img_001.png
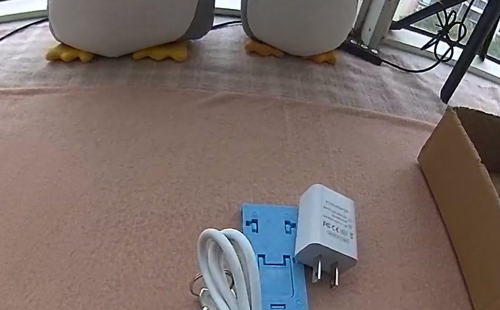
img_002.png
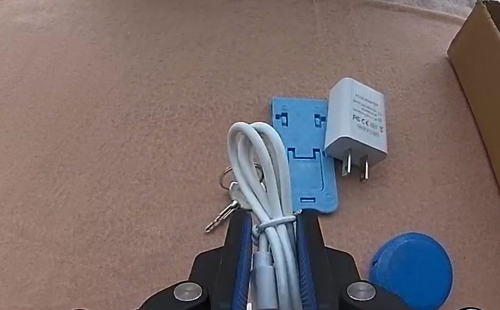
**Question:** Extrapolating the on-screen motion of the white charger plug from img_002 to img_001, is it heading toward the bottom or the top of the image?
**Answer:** The bottom

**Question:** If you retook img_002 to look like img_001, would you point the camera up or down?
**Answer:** Up

